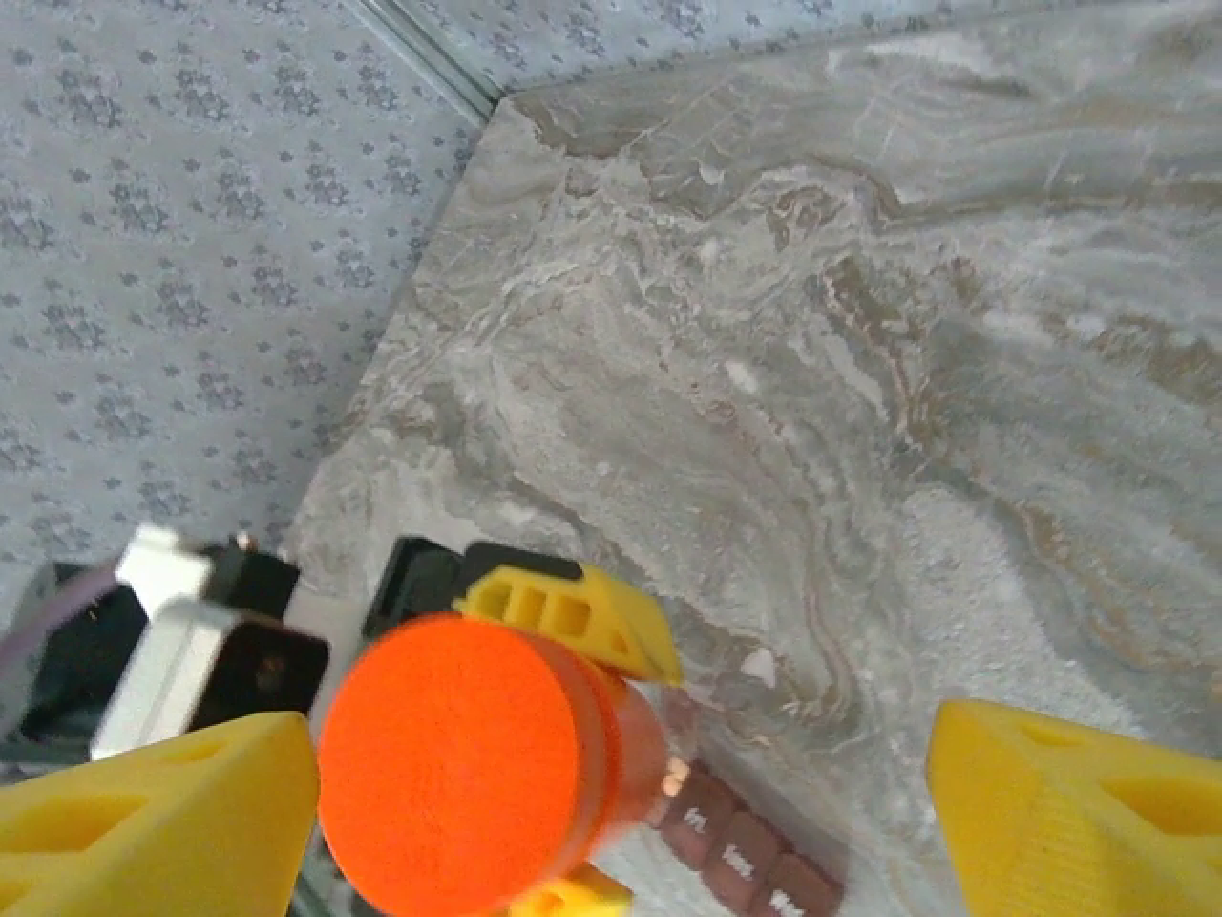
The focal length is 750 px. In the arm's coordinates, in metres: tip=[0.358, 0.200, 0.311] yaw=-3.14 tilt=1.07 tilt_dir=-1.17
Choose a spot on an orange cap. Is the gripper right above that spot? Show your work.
Orange cap: at (468, 749)
Going straight down, the gripper lands at: (1038, 822)
Gap right in the image ≈ -0.039 m
Gap up in the image ≈ 0.004 m
Image right, in the arm's axes = (cos(yaw), sin(yaw)) = (cos(-3.14), sin(-3.14)) = (-1.000, -0.002)
Image up, in the arm's axes = (-sin(yaw), cos(yaw)) = (0.002, -1.000)
Move = gap right × image right + gap up × image up = -0.039 × (-1.000, -0.002) + 0.004 × (0.002, -1.000) = (0.039, -0.004) m
Goal = tip + move = (0.358, 0.200) + (0.039, -0.004) = (0.397, 0.196) m
Length of the move = √(0.039² + (-0.004)²) = 0.039 m
Lined up (within 0.02 m)? 0.039 ≥ 0.02, so no
